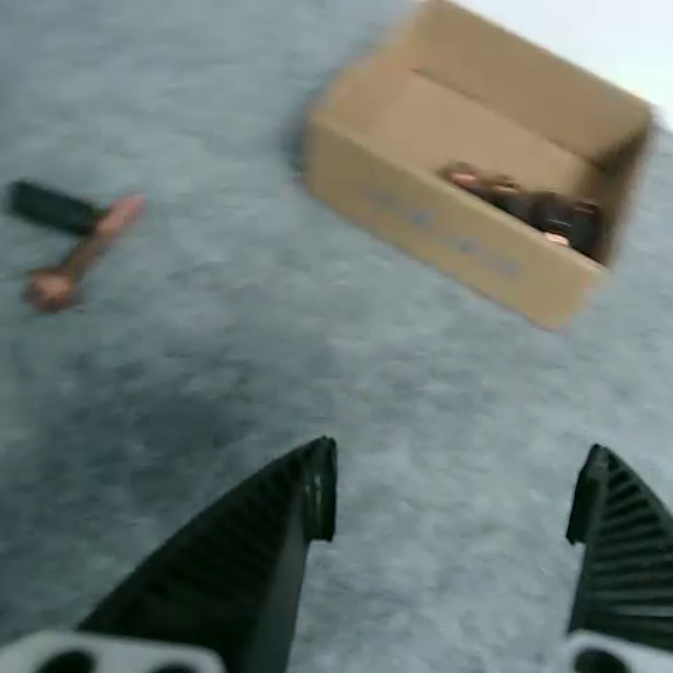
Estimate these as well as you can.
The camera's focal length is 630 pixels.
the black sleeve seen at column 52, row 209 grasp width	1.7 centimeters
camera-to-black sleeve seen at column 52, row 209 distance	27.3 centimeters
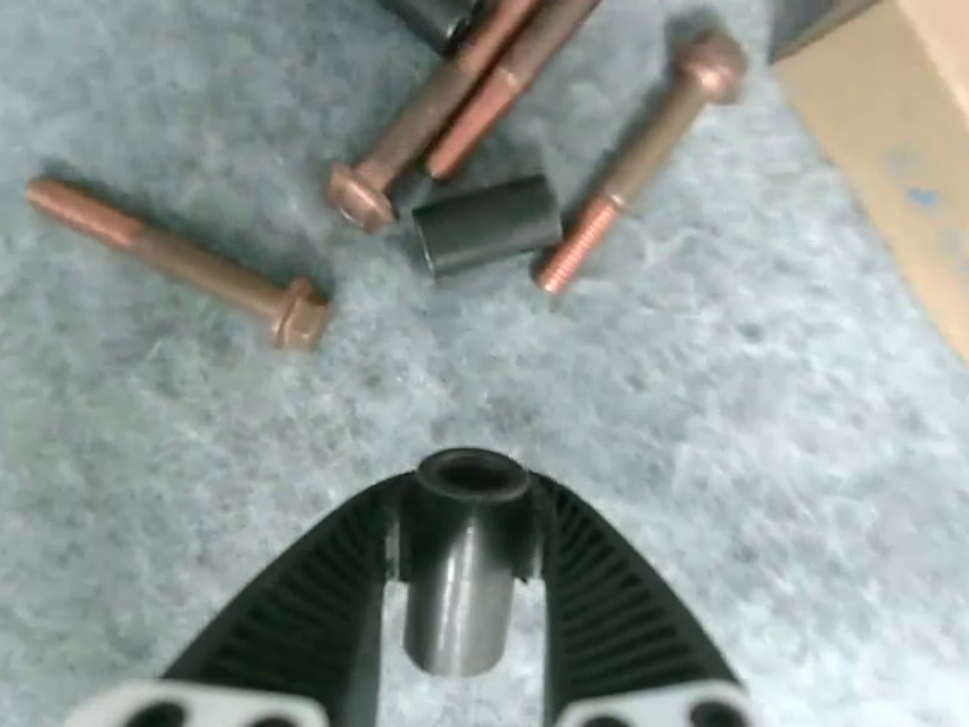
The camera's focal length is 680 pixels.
the dark sleeve seen at column 458, row 608 grasp width	2.1 centimeters
camera-to-loose bolt seen at column 183, row 258 distance	16.2 centimeters
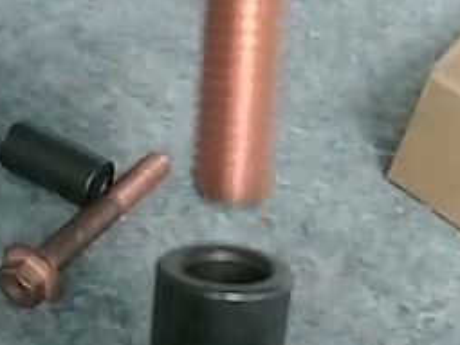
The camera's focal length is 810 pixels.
the loose sleeve seen at column 56, row 161 grasp width	1.8 centimeters
camera-to-loose sleeve seen at column 56, row 161 distance	26.2 centimeters
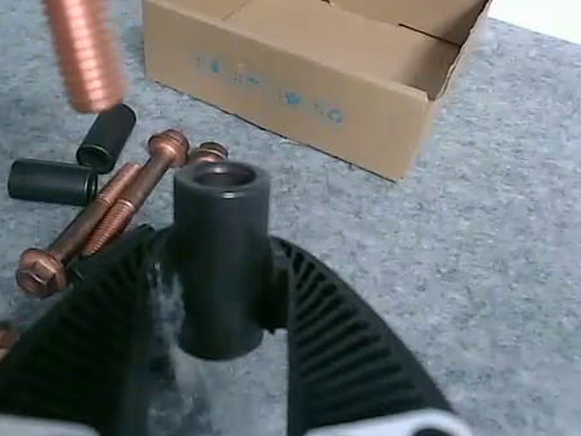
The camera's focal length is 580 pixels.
the sleeve seen at column 222, row 206 grasp width	1.9 centimeters
camera-to-sleeve seen at column 222, row 206 distance	10.5 centimeters
